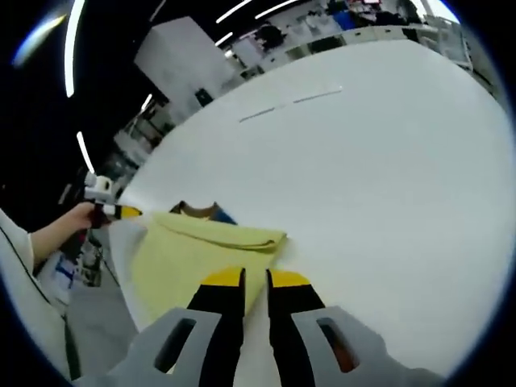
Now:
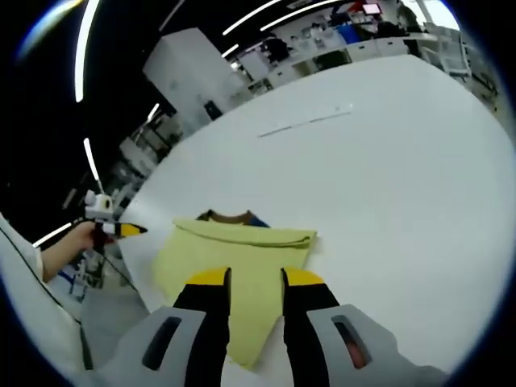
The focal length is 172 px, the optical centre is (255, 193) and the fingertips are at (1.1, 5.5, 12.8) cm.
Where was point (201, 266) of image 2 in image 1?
[170, 264]
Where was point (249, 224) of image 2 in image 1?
[216, 219]
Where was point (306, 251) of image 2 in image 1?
[272, 255]
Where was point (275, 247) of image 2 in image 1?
[239, 249]
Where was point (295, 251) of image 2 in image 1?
[259, 255]
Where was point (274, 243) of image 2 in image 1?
[239, 245]
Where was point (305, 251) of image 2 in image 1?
[270, 255]
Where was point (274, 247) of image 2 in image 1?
[239, 248]
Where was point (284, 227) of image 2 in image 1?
[251, 225]
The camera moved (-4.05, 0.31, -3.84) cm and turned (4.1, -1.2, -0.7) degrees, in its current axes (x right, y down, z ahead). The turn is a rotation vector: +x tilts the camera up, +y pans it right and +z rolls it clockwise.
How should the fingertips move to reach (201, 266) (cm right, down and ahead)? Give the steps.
Same point in image 1: (170, 264)
Lens distortion: too large to triangulate
Estimated depth ≈ 27.3 cm
Right of the camera ≈ -9.6 cm
Down from the camera ≈ 12.8 cm
From the fingertips = (right, down, depth) - fingertips = (-9.6, 12.8, 27.3) - (1.1, 5.5, 12.8) = (-10.7, 7.3, 14.5) cm
Would the fingertips close on that exact spot? no
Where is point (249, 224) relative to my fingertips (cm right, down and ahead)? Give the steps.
Same point in image 1: (216, 219)
Lens distortion: small
Without the rotation = (216, 219) rotated by (-4.1, 1.2, 0.7) degrees = (219, 231)
Disparity in x = 219 - 249 = -30 px
Pixels from centre = 219 - 255 = -36 px
Depth = (focal length · move right - pixels from centre · move ahead) / disparity = (172 · (-4.05) - (-36) · (-3.84)) / (-30) = (-696.6 - 138.24) / (-30) = -834.84 / (-30) = 27.8 cm
Right of the camera = (x - centre x) · depth / focal length = (249 - 255) · 27.8 / 172 = -1.0 cm
Down from the camera = (y - centre y) · depth / focal length = (224 - 193) · 27.8 / 172 = 5.0 cm
From the fingertips = (right, down, depth) - fingertips = (-1.0, 5.0, 27.8) - (1.1, 5.5, 12.8) = (-2.1, -0.5, 15.0) cm
Would the fingertips close on that exact spot? no
